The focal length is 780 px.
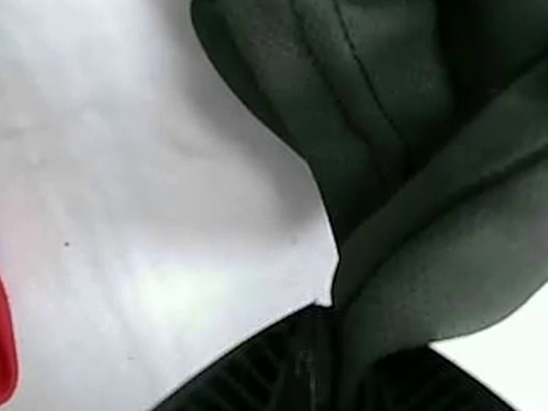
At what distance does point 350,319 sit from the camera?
0.128 metres

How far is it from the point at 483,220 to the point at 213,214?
0.063 metres

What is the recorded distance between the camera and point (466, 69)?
139 mm

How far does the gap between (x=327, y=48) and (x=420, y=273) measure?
4.2 centimetres

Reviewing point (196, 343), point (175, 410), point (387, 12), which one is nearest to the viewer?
point (175, 410)

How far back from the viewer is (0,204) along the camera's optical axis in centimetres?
16.8

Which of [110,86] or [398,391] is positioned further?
[110,86]

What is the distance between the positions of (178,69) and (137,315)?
5.7cm

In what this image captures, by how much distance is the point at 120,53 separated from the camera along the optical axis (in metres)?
0.153

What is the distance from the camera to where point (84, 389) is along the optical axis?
0.612ft

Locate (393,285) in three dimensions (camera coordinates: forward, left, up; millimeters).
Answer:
(126, -19, -13)

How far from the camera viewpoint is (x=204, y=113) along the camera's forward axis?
0.156 m

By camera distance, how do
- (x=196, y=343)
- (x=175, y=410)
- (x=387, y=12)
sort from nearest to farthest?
(x=175, y=410) < (x=387, y=12) < (x=196, y=343)

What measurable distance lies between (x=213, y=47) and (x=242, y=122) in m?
0.018

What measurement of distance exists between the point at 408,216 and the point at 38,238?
83 mm

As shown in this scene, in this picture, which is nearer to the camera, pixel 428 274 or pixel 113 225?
pixel 428 274

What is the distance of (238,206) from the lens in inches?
6.43

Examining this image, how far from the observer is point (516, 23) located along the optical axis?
129 mm

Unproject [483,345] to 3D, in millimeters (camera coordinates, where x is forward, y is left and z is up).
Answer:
(172, -47, -32)

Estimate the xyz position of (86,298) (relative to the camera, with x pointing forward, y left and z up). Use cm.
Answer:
(17.6, 4.1, -2.0)

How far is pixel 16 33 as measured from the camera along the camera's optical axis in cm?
15.3

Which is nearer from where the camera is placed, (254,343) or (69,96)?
(254,343)

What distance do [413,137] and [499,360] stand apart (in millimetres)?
63
